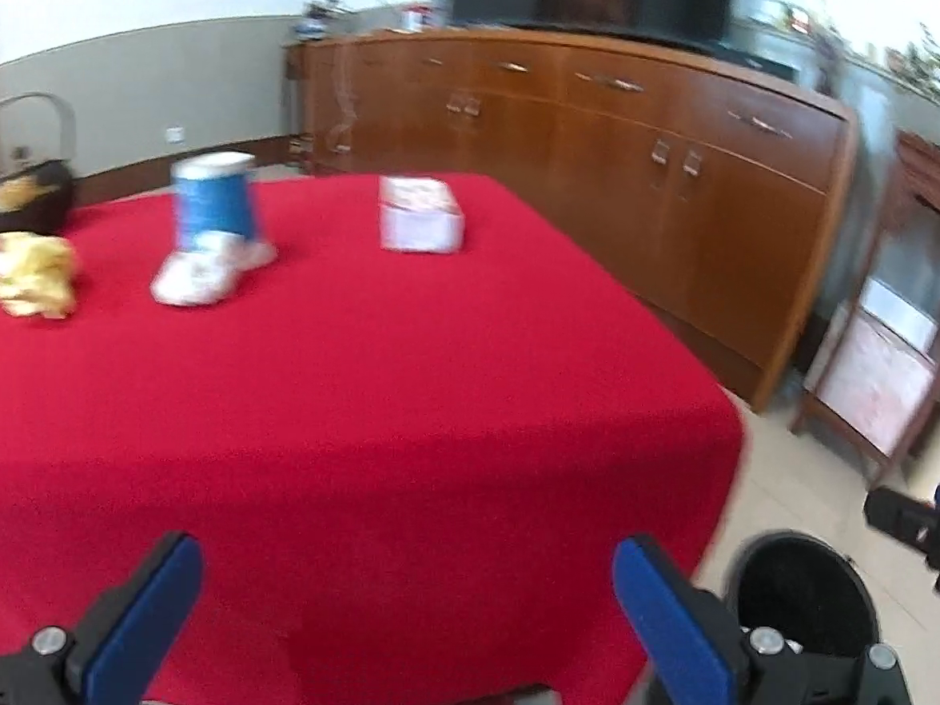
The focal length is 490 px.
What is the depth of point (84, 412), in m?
0.216
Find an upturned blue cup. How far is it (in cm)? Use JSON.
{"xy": [214, 208], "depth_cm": 31.8}
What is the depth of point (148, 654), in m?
0.078
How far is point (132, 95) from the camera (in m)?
1.950
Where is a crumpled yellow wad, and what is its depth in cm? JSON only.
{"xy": [32, 284], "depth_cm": 28.7}
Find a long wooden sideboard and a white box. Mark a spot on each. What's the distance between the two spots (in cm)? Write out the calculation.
Long wooden sideboard: at (618, 116), depth ≈ 99.9 cm
White box: at (422, 221), depth ≈ 36.6 cm
Gap across the image ≈ 78.0 cm
Depth gap = 99.9 - 36.6 = 63.3 cm
Total distance = √(gap across the image² + depth gap²) = √(78.0² + 63.3²) = 100.5 cm
